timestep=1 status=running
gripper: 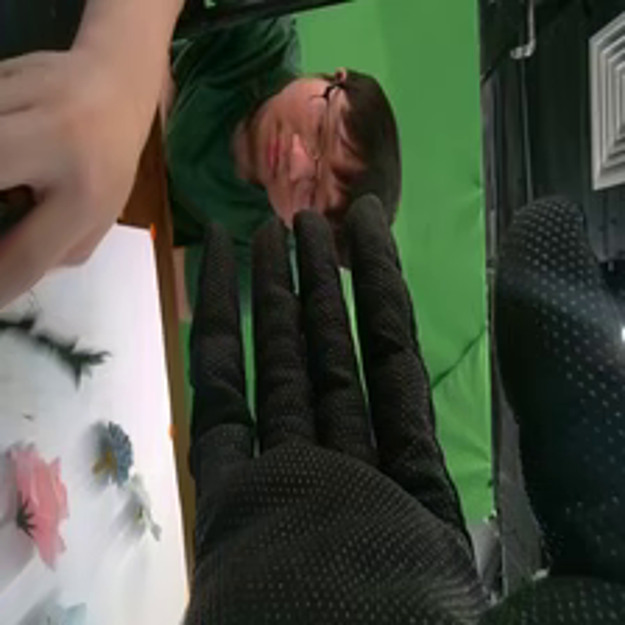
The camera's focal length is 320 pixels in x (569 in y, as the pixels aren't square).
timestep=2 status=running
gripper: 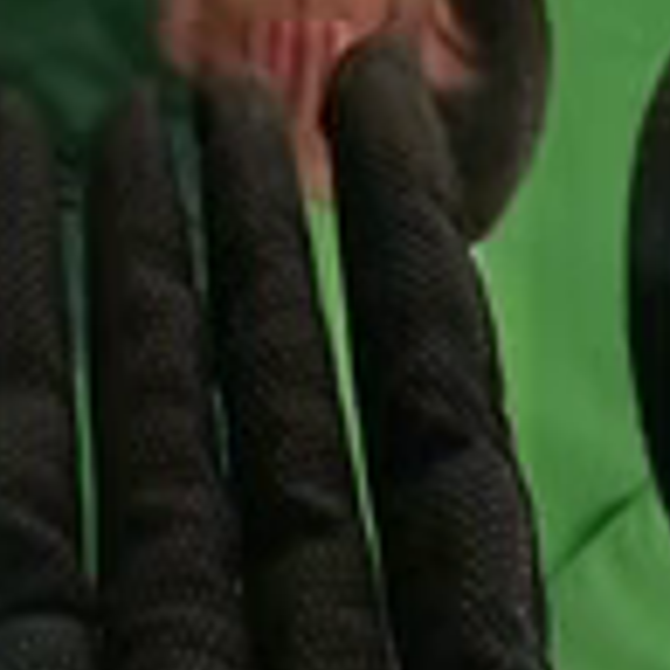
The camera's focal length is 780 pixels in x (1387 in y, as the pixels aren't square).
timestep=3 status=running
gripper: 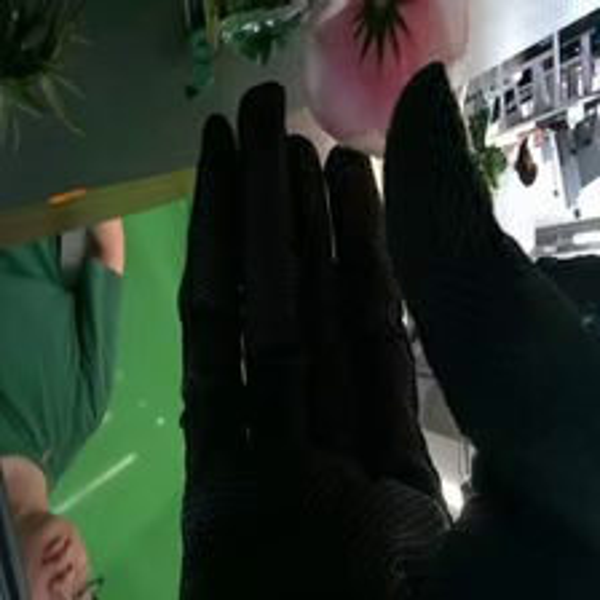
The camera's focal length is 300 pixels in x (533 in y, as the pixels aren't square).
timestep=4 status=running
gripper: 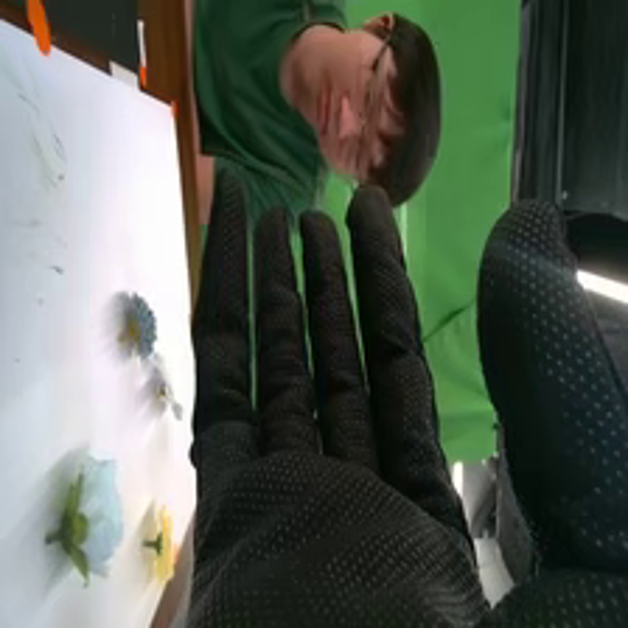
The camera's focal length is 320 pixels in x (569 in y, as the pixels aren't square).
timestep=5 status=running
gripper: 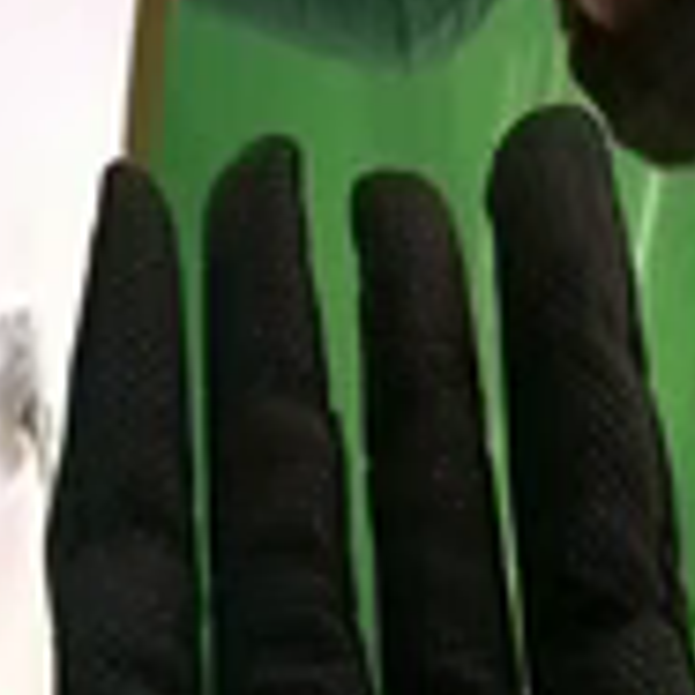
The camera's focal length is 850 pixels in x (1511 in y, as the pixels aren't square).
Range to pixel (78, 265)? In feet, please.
1.3 feet

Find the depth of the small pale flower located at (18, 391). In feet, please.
1.1 feet

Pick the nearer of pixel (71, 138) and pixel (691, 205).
pixel (71, 138)

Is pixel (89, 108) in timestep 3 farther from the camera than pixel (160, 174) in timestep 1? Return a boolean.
false

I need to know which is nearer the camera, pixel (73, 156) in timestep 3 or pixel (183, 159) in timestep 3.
pixel (73, 156) in timestep 3

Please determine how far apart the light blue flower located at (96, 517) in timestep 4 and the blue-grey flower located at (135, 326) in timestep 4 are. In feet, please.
0.3 feet

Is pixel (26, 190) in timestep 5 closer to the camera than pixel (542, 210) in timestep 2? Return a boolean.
true

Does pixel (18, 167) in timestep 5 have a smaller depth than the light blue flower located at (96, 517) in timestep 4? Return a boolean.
false

